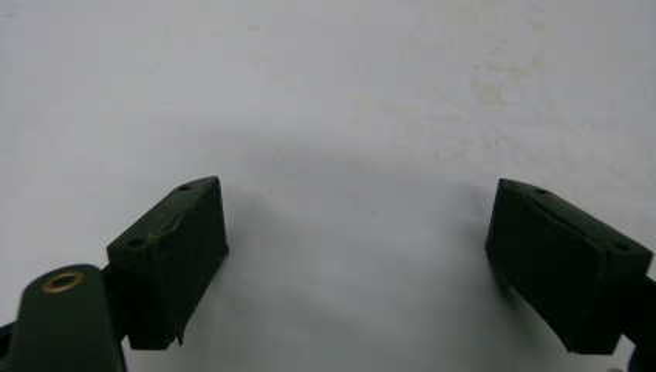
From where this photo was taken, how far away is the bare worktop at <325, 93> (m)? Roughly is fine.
Measured from the camera, the bare worktop at <325, 93> is 0.13 m away.

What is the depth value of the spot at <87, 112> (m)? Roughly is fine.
The camera is separated from the spot at <87, 112> by 0.13 m.

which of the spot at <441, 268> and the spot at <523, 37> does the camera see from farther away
Of the spot at <441, 268> and the spot at <523, 37>, the more distant from the viewpoint is the spot at <523, 37>.

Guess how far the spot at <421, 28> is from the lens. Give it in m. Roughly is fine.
Seen from the camera, the spot at <421, 28> lies at a depth of 0.15 m.

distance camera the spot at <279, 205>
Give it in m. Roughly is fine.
The camera sees the spot at <279, 205> at a depth of 0.11 m.

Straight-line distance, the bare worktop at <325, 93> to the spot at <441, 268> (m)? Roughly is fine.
The distance of the bare worktop at <325, 93> from the spot at <441, 268> is about 0.08 m.

